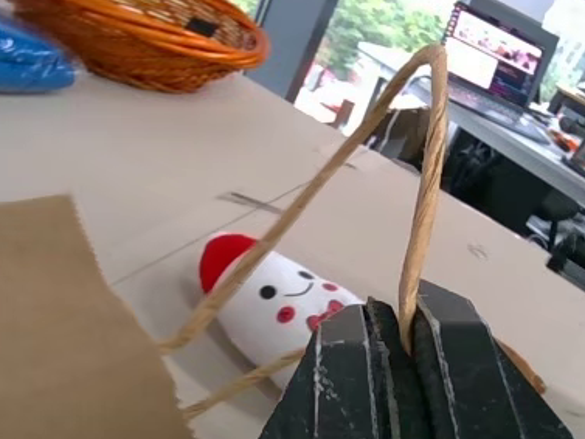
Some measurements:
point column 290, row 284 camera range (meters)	0.32
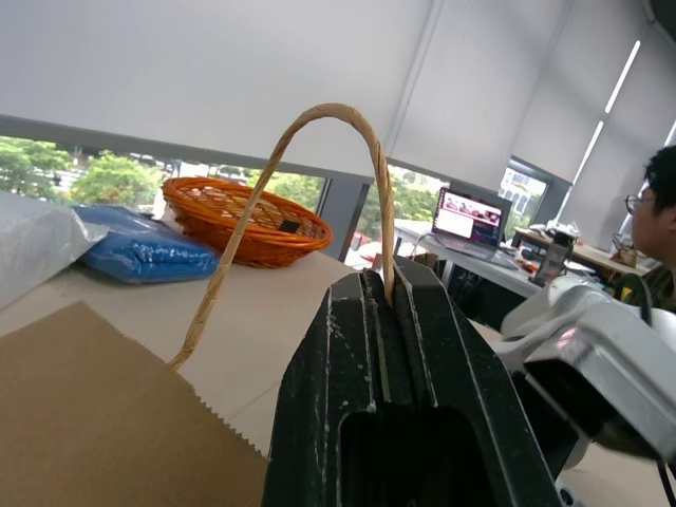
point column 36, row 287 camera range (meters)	0.38
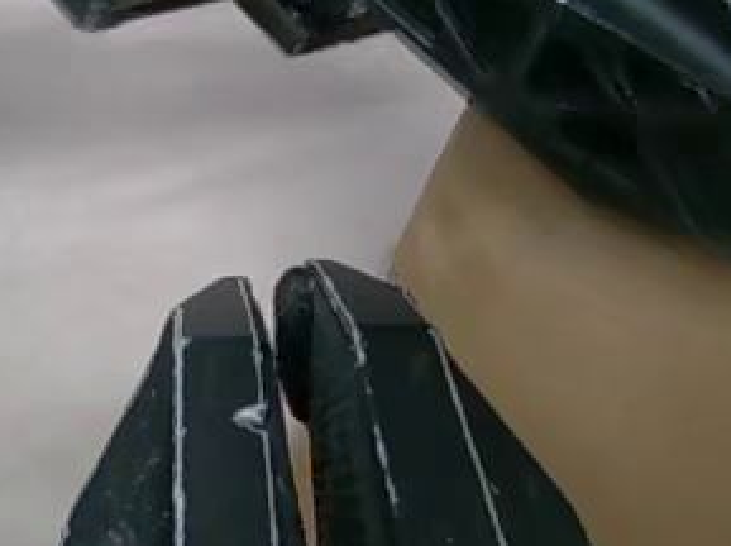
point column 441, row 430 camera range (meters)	0.07
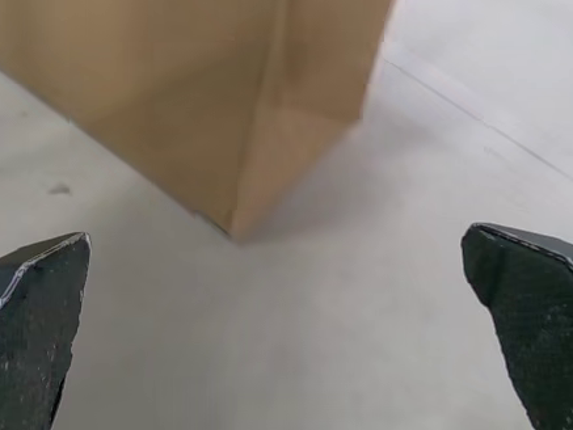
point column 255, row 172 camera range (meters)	0.18
